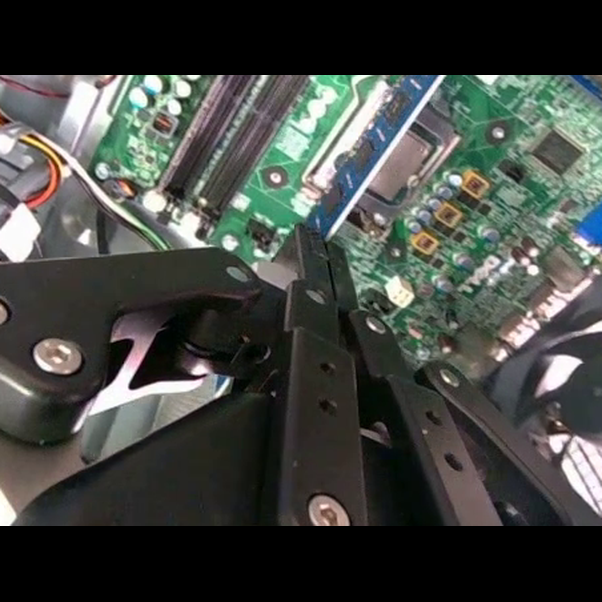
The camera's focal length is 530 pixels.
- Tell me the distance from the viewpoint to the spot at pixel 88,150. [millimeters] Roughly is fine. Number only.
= 257
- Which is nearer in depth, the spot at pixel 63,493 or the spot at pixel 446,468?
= spot at pixel 63,493
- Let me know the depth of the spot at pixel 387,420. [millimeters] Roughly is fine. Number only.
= 99
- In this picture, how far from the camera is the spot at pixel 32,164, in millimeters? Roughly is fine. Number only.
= 229
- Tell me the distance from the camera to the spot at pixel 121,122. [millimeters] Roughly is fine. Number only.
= 245
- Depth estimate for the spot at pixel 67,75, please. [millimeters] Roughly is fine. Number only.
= 246
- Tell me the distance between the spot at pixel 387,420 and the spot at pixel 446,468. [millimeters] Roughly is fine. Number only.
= 16
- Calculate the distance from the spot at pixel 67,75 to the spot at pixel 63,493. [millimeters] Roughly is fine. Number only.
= 244
